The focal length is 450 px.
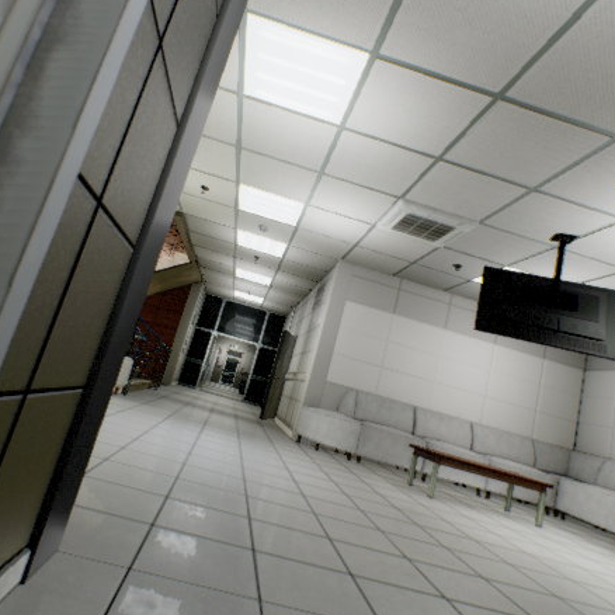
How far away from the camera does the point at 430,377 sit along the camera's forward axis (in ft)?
27.1

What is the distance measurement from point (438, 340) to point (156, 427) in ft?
17.6

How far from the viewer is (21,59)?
837mm

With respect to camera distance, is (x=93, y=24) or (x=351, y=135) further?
(x=351, y=135)

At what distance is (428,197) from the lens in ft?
17.0

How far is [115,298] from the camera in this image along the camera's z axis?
1.53 metres

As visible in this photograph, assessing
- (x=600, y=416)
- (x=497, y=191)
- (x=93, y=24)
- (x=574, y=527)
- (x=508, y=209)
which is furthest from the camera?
(x=600, y=416)

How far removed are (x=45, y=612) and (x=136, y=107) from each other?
1443 mm

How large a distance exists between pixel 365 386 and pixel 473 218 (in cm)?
372

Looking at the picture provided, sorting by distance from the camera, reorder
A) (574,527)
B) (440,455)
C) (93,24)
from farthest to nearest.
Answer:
1. (574,527)
2. (440,455)
3. (93,24)

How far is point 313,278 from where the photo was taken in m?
10.1

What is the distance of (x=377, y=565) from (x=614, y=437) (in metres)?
7.09

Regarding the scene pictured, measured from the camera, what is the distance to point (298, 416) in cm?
784

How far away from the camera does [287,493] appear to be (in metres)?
3.61

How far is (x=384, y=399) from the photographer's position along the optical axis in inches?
312

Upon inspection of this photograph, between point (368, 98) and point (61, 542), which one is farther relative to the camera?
point (368, 98)

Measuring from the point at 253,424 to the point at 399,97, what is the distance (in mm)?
6414

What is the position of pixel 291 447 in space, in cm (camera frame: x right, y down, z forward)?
(-25, 205, 667)

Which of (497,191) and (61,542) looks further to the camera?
(497,191)

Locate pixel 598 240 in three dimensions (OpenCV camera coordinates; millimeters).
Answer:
(3276, -758, 5205)

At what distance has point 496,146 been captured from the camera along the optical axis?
4.01 meters

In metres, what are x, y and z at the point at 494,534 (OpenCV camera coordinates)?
(1.78, 2.16, 4.43)

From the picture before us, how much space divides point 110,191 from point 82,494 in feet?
5.78
